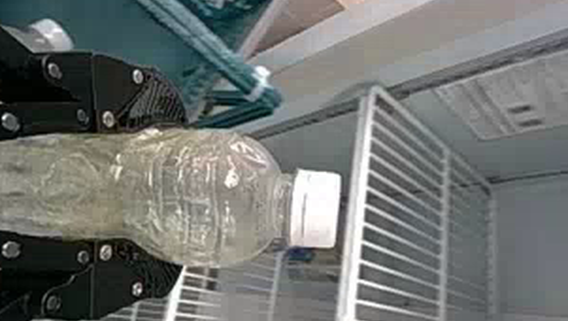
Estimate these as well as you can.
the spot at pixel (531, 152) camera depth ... 492 millimetres.
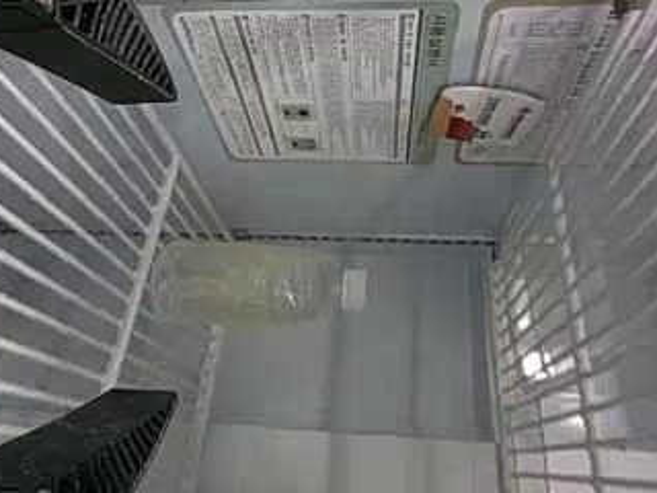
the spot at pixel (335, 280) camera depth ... 320 millimetres.
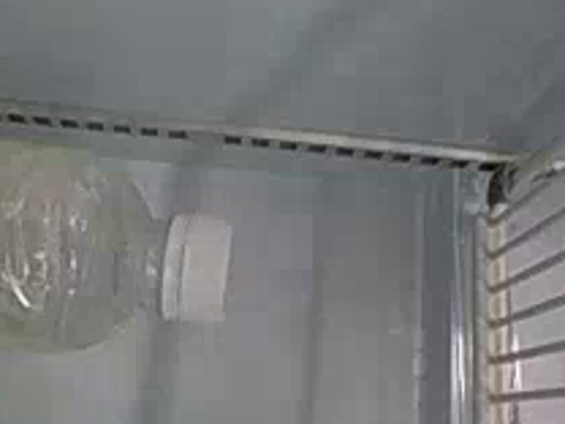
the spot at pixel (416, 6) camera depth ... 209 millimetres.
